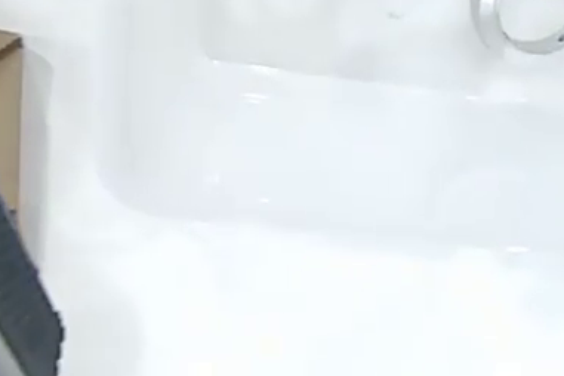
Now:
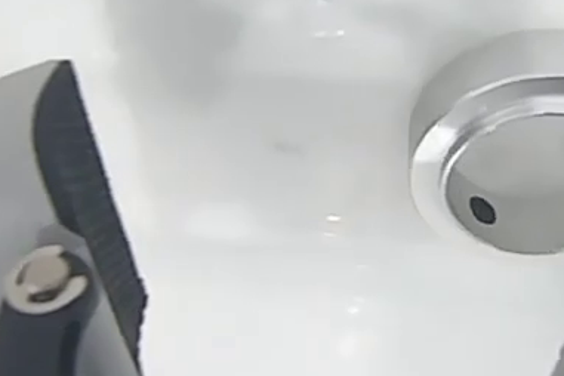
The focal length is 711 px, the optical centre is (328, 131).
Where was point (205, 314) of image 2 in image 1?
[309, 159]
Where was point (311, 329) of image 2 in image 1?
[378, 171]
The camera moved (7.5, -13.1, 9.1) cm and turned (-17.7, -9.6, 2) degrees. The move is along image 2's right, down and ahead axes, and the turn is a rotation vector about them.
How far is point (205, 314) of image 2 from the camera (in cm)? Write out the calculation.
In image 1: (309, 159)
Lens distortion: small
Corrected for the turn = (309, 159) rotated by (17.7, 9.6, -2) degrees = (428, -68)
Disparity in y = -68 - 314 = -382 px
Pixels from centre = -68 - 131 = -199 px
Depth = (focal length * move down - pixels from centre * move ahead) / disparity = (711 * (-13.1) - (-199) * 9.1) / (-382) = (-9314.1 - (-1810.9)) / (-382) = -7503.2 / (-382) = 19.6 cm
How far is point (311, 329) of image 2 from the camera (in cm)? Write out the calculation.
In image 1: (378, 171)
Lens distortion: small
Corrected for the turn = (378, 171) rotated by (17.7, 9.6, -2) degrees = (502, -59)
Disparity in y = -59 - 329 = -388 px
Pixels from centre = -59 - 131 = -190 px
Depth = (focal length * move down - pixels from centre * move ahead) / disparity = (711 * (-13.1) - (-190) * 9.1) / (-388) = (-9314.1 - (-1729)) / (-388) = -7585.1 / (-388) = 19.5 cm
